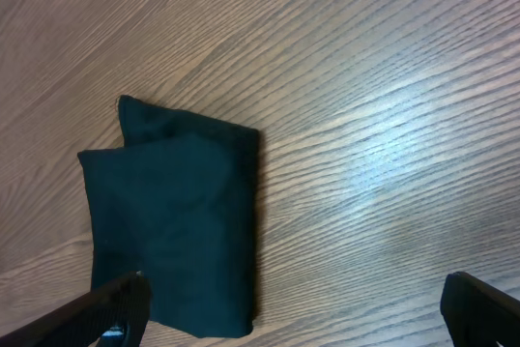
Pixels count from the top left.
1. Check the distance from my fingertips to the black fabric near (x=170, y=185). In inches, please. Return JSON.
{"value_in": 9.1}
